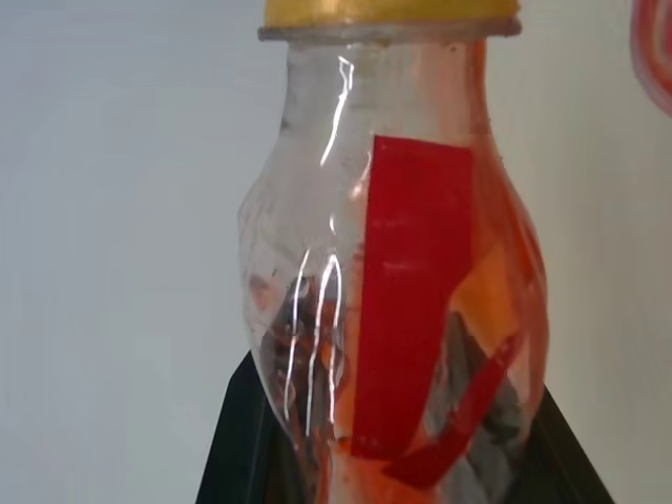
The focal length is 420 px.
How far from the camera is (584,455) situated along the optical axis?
0.067m

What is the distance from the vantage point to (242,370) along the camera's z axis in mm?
68

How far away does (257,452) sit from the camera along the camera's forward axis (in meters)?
0.061
